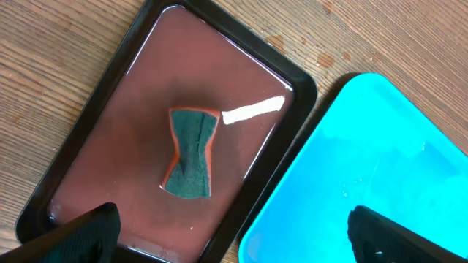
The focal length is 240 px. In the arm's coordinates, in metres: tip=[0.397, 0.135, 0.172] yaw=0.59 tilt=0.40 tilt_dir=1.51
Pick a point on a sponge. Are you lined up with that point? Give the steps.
Sponge: pixel (191, 153)
Where the gripper would land: (196, 145)
Gap right in the image ≈ -0.005 m
Gap up in the image ≈ -0.007 m
Image right, in the arm's axes = (cos(yaw), sin(yaw)) = (cos(0.59), sin(0.59)) = (0.831, 0.556)
Image up, in the arm's axes = (-sin(yaw), cos(yaw)) = (-0.556, 0.831)
Move = gap right · image right + gap up · image up = -0.005 · (0.831, 0.556) + (-0.007) · (-0.556, 0.831) = (0.000, -0.009) m
New position = tip + move = (0.397, 0.135) + (0.000, -0.009) = (0.397, 0.126) m
Distance to move = √(0.000² + (-0.009)²) = 0.009 m
Lined up (within 0.02 m)? 0.009 < 0.02, so yes
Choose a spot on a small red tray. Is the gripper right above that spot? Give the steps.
Small red tray: pixel (88, 175)
Where the gripper would land: (196, 145)
Gap right in the image ≈ -0.109 m
Gap up in the image ≈ -0.033 m
Image right, in the arm's axes = (cos(yaw), sin(yaw)) = (cos(0.59), sin(0.59)) = (0.831, 0.556)
Image up, in the arm's axes = (-sin(yaw), cos(yaw)) = (-0.556, 0.831)
Move = gap right · image right + gap up · image up = -0.109 · (0.831, 0.556) + (-0.033) · (-0.556, 0.831) = (-0.072, -0.088) m
New position = tip + move = (0.397, 0.135) + (-0.072, -0.088) = (0.325, 0.047) m
Distance to move = √((-0.072)² + (-0.088)²) = 0.114 m
Lined up (within 0.02 m)? 0.114 ≥ 0.02, so no
